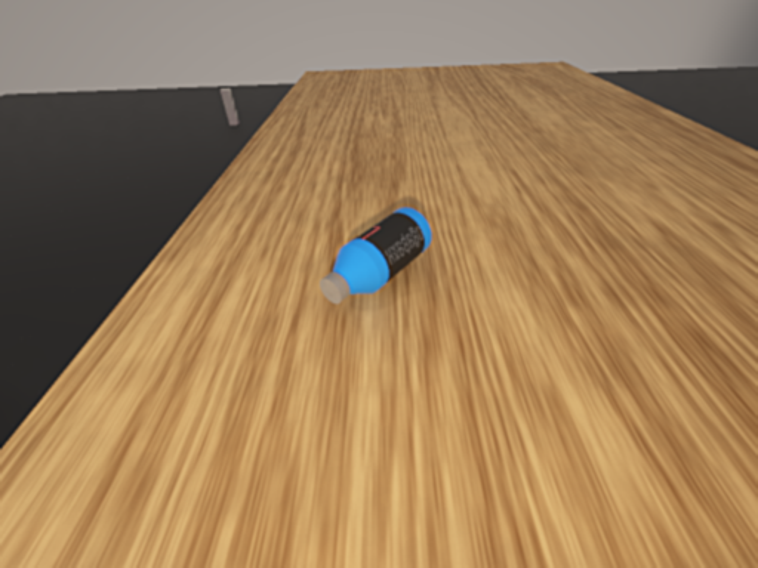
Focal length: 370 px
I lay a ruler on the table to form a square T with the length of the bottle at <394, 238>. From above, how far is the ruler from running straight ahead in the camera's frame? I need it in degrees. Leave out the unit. 52
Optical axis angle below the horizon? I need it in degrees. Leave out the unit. 40
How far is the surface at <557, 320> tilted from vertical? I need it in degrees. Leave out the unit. 90
